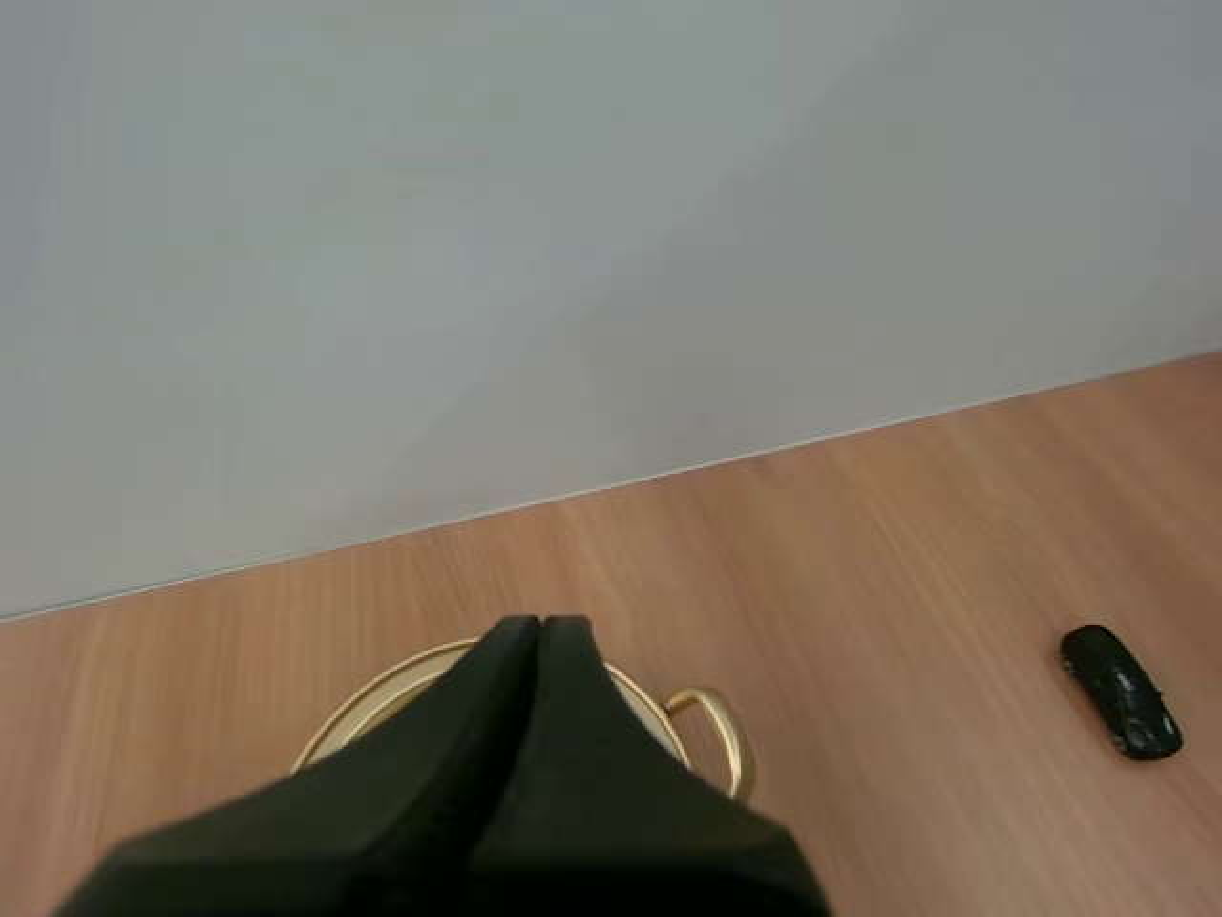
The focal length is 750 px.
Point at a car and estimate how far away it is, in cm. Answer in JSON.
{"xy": [1121, 694], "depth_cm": 36.1}
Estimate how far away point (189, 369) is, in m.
0.33
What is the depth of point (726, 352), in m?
0.41
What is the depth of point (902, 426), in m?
0.51
